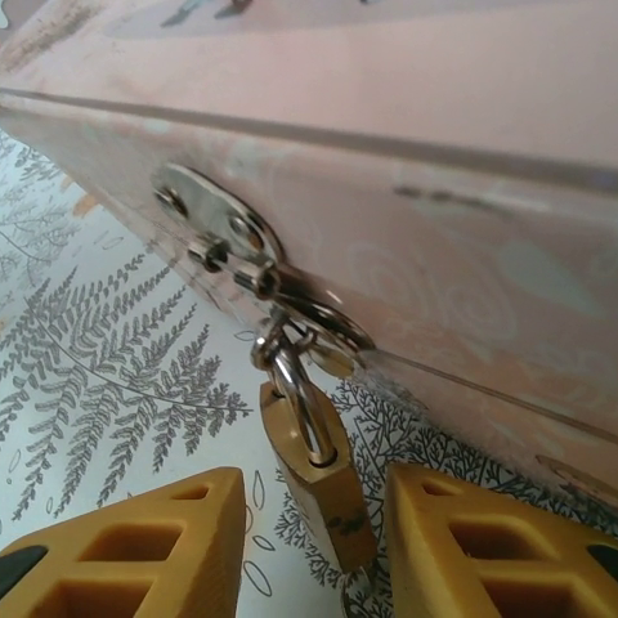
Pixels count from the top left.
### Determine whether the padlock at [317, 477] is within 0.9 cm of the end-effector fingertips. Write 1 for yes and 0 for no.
0

